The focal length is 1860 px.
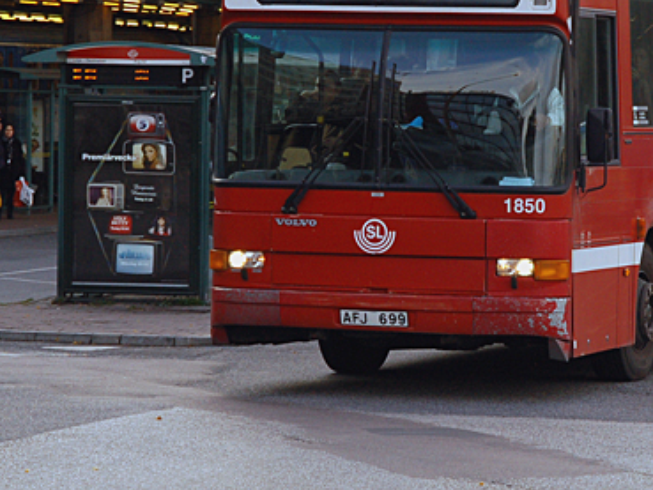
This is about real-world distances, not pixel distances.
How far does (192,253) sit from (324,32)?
6.57 meters

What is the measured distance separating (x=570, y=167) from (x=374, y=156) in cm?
131

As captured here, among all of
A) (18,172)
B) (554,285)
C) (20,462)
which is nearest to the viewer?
(20,462)

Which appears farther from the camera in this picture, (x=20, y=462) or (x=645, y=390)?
(x=645, y=390)

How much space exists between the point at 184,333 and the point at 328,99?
4875 millimetres

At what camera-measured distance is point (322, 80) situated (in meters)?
12.6

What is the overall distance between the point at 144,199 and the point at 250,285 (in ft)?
20.7

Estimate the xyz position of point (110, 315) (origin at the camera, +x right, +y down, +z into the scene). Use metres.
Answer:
(-2.11, 0.69, 18.45)

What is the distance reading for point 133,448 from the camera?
1011 cm

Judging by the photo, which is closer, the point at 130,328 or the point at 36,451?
the point at 36,451

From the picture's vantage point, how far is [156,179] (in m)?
18.9

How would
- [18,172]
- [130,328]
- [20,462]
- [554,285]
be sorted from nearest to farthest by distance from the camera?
1. [20,462]
2. [554,285]
3. [130,328]
4. [18,172]

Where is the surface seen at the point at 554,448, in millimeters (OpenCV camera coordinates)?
(1299, 1162, 10535)

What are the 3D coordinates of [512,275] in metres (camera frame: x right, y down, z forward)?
(1.23, 0.20, 12.22)

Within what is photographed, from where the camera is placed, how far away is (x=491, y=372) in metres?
14.7

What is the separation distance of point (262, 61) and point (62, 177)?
21.8ft

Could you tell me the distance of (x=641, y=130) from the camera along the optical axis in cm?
1340

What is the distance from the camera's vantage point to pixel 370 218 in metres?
12.5

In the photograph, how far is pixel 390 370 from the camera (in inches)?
581

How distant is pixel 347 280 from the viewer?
12.6 m

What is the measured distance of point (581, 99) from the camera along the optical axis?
492 inches

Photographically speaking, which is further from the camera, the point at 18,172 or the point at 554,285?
the point at 18,172

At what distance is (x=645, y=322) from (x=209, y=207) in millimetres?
6659
